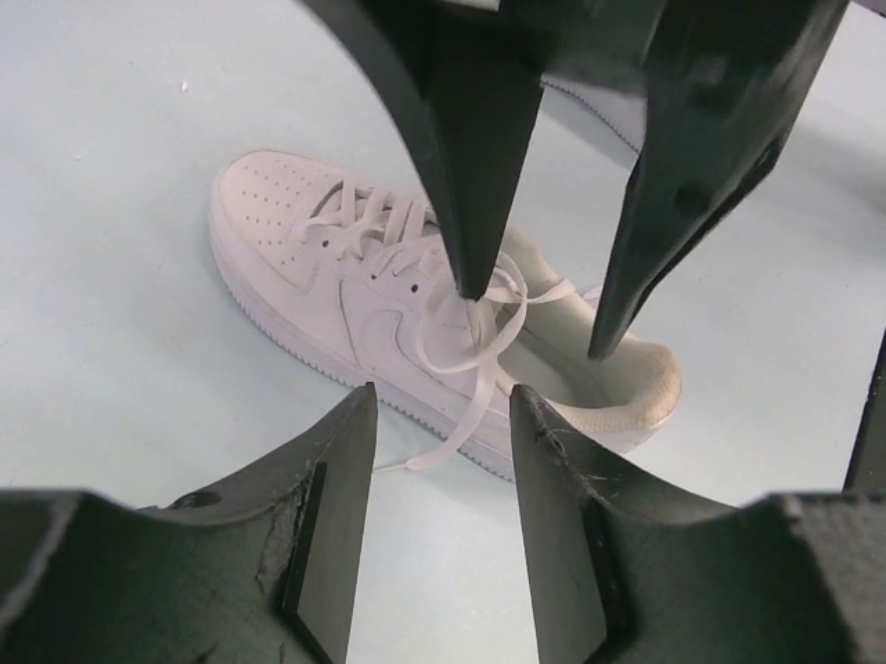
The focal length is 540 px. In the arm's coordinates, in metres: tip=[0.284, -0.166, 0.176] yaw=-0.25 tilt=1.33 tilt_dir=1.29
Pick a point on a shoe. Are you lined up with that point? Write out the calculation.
Shoe: at (330, 259)
Where the gripper would land if lowered vertically: (408, 497)
Error right in the image ~ -0.045 m
Error up in the image ~ 0.105 m
Image right, in the arm's axes = (cos(yaw), sin(yaw)) = (cos(-0.25), sin(-0.25)) = (0.969, -0.247)
Image up, in the arm's axes = (-sin(yaw), cos(yaw)) = (0.247, 0.969)
Move = error right * image right + error up * image up = -0.045 * (0.969, -0.247) + 0.105 * (0.247, 0.969) = (-0.018, 0.113) m
Target = tip + move = (0.284, -0.166) + (-0.018, 0.113) = (0.266, -0.053) m
Distance to move = sqrt((-0.018)**2 + 0.113**2) = 0.114 m
Lined up (within 0.02 m)? 0.114 >= 0.02, so no
